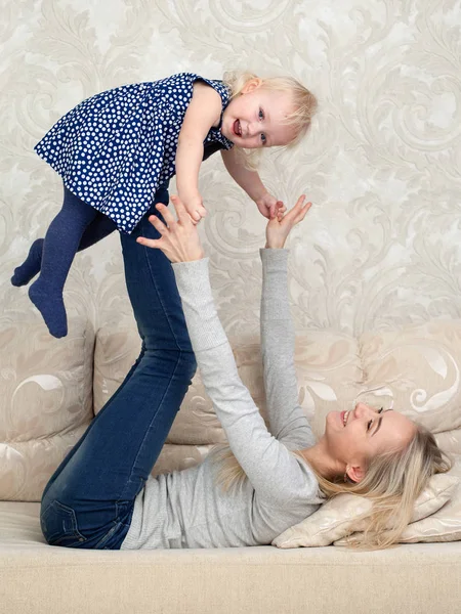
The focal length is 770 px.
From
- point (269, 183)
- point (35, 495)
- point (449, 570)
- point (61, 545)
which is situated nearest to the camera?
point (449, 570)

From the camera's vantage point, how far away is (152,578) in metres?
1.40

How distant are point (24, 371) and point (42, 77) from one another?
979 mm

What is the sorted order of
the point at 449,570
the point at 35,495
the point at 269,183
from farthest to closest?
the point at 269,183
the point at 35,495
the point at 449,570

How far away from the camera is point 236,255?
2.50 m

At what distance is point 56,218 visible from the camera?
5.89 ft

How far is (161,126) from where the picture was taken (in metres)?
1.76

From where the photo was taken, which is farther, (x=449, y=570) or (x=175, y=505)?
(x=175, y=505)

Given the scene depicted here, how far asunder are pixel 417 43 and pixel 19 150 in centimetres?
131

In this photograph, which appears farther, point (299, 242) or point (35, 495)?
point (299, 242)

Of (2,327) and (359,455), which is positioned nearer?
(359,455)

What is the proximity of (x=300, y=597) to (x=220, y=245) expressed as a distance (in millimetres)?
1321

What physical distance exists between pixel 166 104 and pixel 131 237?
1.04ft

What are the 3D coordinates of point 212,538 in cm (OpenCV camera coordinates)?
(-4, 51, 170)

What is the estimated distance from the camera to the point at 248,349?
7.03 feet

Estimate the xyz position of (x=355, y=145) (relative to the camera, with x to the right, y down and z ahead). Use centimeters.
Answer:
(40, -51, 245)

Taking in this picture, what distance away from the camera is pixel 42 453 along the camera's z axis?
2088 millimetres

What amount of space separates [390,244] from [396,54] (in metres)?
0.59

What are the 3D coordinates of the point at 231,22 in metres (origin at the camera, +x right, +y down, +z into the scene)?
(0.00, -0.90, 2.44)

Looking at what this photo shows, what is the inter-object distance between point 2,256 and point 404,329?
131cm

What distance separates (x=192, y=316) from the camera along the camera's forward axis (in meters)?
1.56

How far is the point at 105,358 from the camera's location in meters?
2.18

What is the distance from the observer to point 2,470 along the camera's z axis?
2051mm
